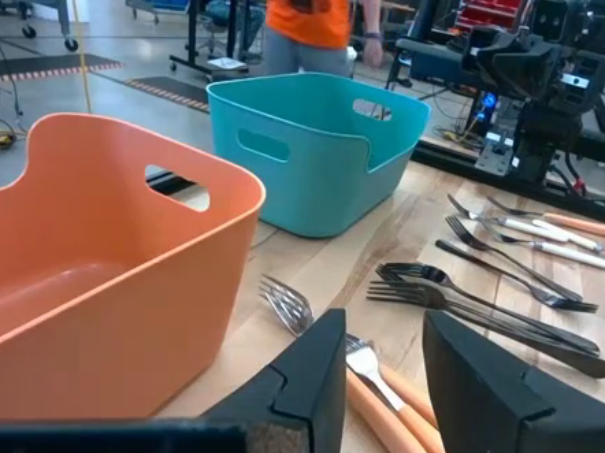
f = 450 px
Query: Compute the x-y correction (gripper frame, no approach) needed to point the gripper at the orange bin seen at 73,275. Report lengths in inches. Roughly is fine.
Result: left: 9 inches and down: 3 inches
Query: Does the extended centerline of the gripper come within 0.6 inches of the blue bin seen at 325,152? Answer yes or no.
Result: no
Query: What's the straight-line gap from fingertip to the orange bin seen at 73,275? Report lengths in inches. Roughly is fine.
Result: ~12 inches
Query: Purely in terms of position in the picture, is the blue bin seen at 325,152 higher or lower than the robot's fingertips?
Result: higher
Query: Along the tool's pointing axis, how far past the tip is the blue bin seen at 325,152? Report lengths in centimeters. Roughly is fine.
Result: ~30 centimeters
